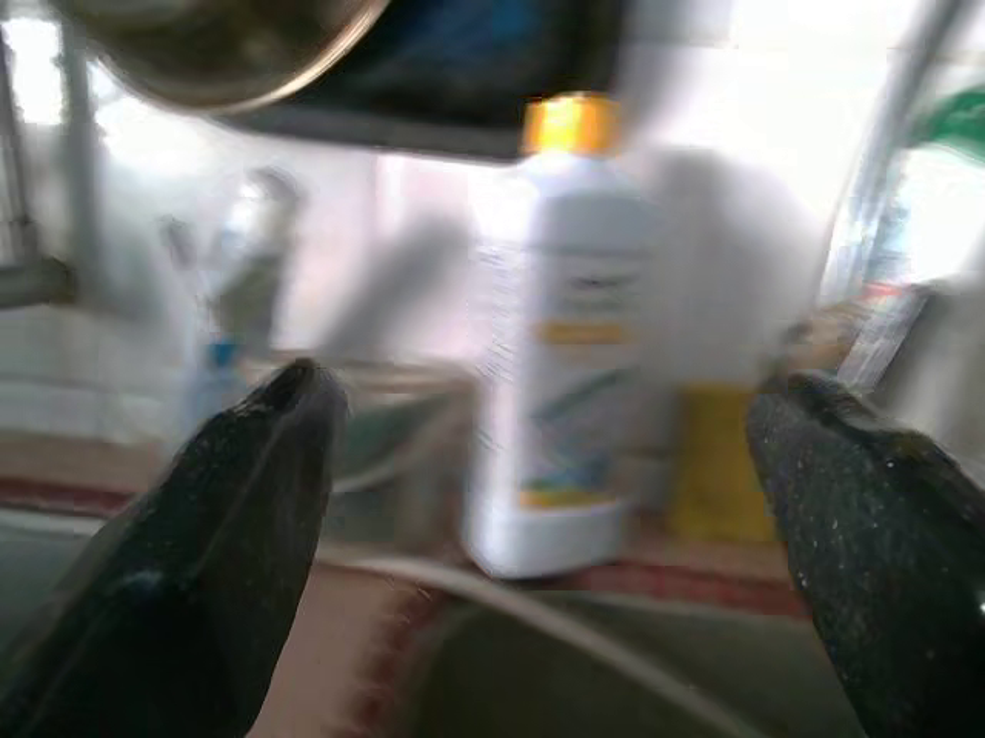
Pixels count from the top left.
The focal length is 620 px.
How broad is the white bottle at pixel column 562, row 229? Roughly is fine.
Roughly 8 centimetres.
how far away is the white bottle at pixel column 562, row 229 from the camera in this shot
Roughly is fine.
Roughly 26 centimetres.
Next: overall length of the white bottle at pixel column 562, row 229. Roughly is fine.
Roughly 23 centimetres.
